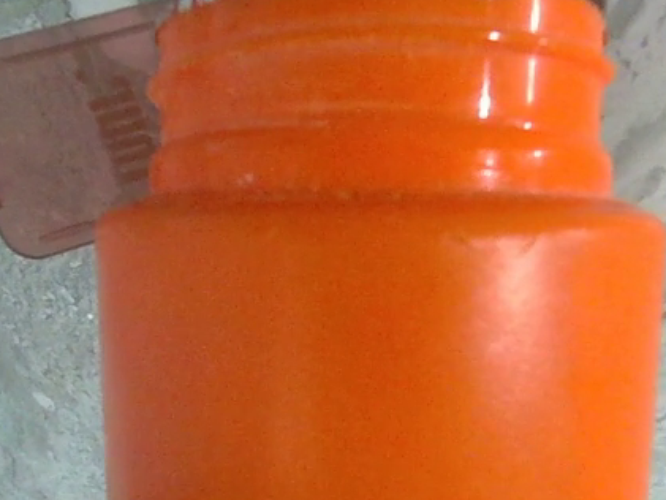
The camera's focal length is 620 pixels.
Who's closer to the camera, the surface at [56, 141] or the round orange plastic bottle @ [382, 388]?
the round orange plastic bottle @ [382, 388]
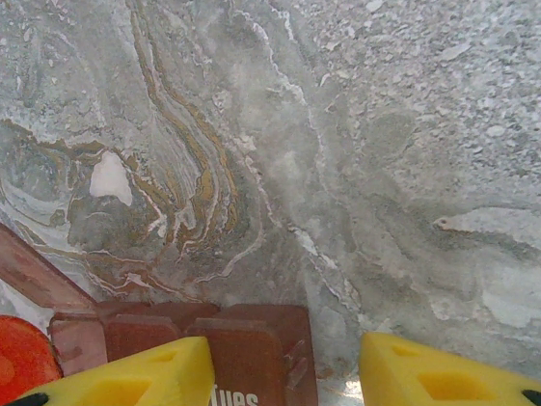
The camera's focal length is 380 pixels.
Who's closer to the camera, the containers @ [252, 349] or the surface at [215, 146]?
the containers @ [252, 349]
